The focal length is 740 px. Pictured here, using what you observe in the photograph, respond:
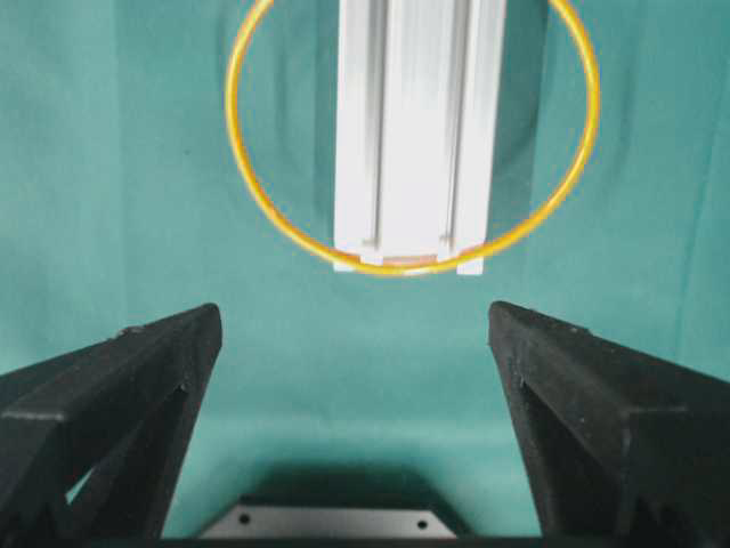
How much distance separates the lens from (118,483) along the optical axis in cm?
12.0

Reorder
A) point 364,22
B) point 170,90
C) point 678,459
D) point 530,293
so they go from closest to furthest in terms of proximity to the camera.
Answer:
point 678,459, point 364,22, point 170,90, point 530,293

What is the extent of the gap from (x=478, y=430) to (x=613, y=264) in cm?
10.5

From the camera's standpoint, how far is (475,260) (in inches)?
12.03

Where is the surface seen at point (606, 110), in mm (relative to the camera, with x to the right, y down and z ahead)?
(103, -73, 310)

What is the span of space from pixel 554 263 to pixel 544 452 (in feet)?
0.721

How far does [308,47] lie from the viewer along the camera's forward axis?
30.0 centimetres

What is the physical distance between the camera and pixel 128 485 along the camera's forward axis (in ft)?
0.401

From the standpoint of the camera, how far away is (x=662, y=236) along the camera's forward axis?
1.085ft

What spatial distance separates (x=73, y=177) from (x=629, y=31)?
0.238 metres

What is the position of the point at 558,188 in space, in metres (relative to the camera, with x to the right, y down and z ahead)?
(0.080, -0.039, 0.297)

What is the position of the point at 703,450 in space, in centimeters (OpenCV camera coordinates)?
(3.7, 1.8, 8.0)

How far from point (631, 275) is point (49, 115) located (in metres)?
0.262

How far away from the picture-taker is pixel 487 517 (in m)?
0.386

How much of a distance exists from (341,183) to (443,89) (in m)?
0.053

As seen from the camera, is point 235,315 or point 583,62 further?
point 235,315

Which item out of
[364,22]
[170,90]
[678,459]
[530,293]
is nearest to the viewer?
[678,459]

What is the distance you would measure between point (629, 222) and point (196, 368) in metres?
0.245

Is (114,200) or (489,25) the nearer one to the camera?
(489,25)

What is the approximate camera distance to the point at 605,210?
0.327 m

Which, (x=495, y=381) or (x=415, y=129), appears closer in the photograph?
(x=415, y=129)

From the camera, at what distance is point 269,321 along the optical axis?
0.348 metres

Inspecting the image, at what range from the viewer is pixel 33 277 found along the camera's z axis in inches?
13.12
